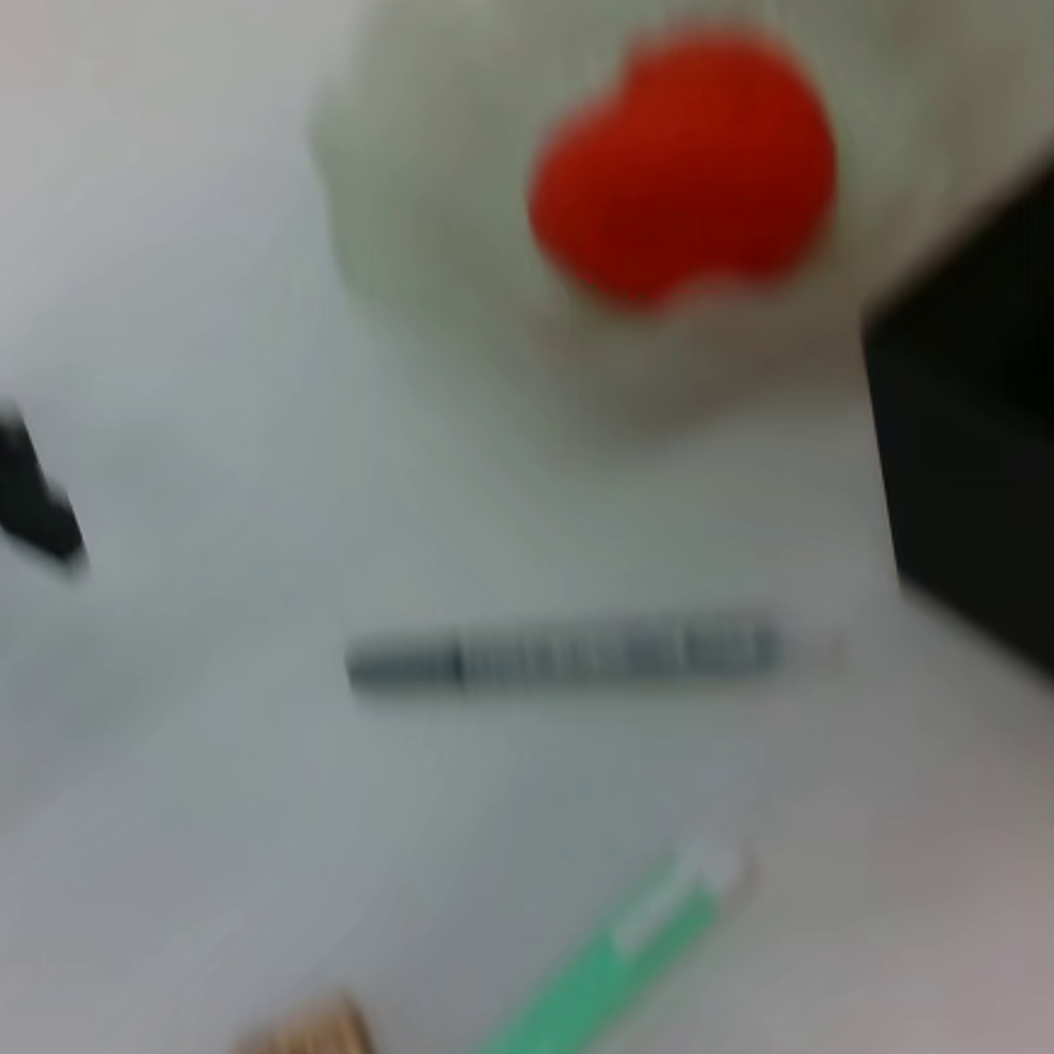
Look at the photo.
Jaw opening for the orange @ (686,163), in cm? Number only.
8.5
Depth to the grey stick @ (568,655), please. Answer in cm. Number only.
40.0
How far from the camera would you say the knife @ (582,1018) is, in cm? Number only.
34.2
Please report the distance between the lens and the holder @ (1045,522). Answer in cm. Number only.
28.9
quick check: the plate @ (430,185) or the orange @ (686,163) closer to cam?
orange
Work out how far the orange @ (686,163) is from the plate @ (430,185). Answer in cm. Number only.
10.3
